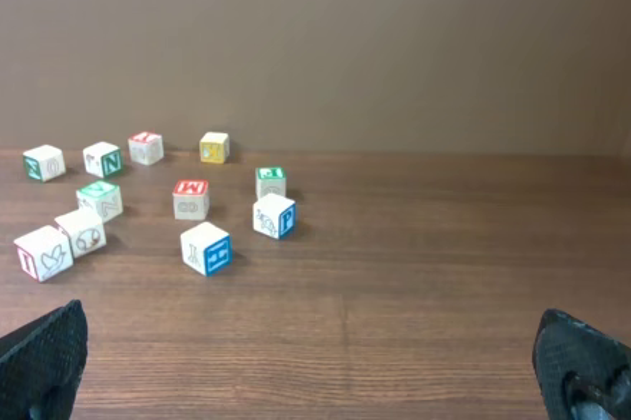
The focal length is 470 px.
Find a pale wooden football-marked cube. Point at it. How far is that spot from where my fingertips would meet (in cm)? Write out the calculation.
Where the fingertips would meet: pixel (309, 331), depth ~ 9.5 cm
Pale wooden football-marked cube: pixel (205, 240), depth ~ 39.6 cm
Forward = object depth - fingertip depth = 39.6 - 9.5 = 30.1 cm
Right of the fingertips ~ -8.9 cm
Down from the fingertips ~ 3.3 cm
Total distance = sqrt(forward**2 + right**2 + down**2) = sqrt(30.1**2 + (-8.9)**2 + 3.3**2) = 31.6 cm
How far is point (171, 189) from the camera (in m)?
0.531
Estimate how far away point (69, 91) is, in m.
0.589
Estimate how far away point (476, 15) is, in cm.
57.6
